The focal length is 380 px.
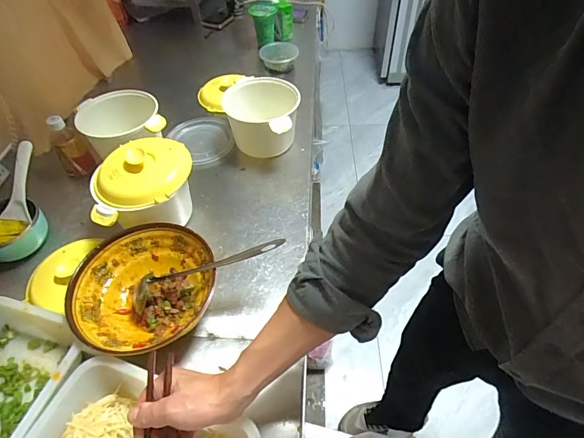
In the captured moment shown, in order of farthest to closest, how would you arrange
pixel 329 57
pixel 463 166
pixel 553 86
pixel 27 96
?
1. pixel 329 57
2. pixel 27 96
3. pixel 463 166
4. pixel 553 86

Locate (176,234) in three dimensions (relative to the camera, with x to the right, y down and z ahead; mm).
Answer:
(-202, 27, 668)

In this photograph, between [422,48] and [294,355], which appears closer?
[422,48]

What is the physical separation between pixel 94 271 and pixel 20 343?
166 mm

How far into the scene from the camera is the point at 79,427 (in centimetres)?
50.4

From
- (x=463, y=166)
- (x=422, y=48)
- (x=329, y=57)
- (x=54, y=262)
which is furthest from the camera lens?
(x=329, y=57)

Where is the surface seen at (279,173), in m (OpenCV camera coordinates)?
(-0.029, -0.105, 0.872)

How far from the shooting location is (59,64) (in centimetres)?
114.9

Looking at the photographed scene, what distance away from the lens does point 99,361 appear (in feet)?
1.76

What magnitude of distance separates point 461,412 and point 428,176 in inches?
45.72

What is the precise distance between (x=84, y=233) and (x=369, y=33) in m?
2.30

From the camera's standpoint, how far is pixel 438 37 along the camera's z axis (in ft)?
0.87

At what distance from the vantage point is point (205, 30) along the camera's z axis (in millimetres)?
1404

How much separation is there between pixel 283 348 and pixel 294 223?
37.2 cm

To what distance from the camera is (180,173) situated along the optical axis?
695 mm

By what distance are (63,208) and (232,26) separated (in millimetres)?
976

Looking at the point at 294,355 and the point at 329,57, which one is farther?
the point at 329,57

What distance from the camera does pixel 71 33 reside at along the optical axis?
112.0 centimetres

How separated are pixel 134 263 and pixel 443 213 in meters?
0.54

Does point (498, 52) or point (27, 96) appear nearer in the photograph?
point (498, 52)

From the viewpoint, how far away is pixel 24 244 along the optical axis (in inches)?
29.06

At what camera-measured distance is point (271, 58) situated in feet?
3.71

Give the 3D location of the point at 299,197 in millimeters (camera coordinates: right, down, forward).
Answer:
(17, -45, 813)
